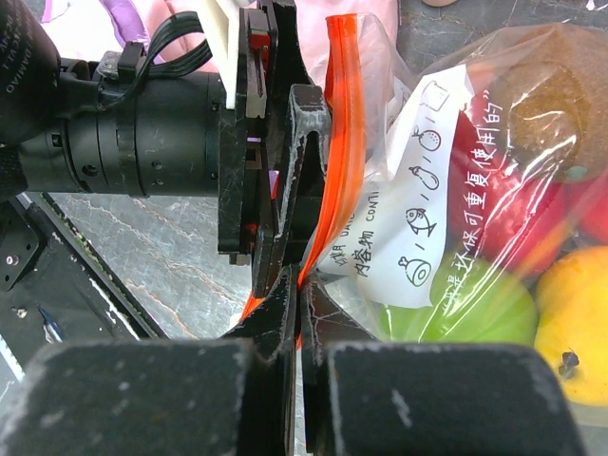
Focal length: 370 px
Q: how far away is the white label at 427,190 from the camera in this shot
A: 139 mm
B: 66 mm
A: A
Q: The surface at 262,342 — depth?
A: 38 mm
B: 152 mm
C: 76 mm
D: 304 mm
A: C
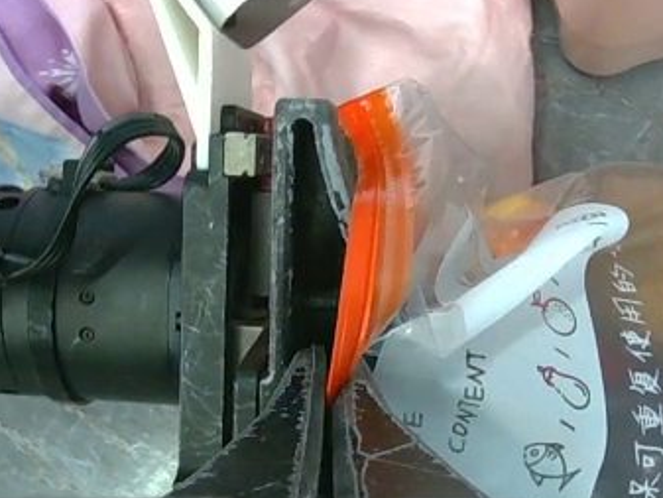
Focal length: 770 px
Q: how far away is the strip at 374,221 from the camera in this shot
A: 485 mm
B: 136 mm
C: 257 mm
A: B
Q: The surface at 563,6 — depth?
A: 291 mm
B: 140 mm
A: A
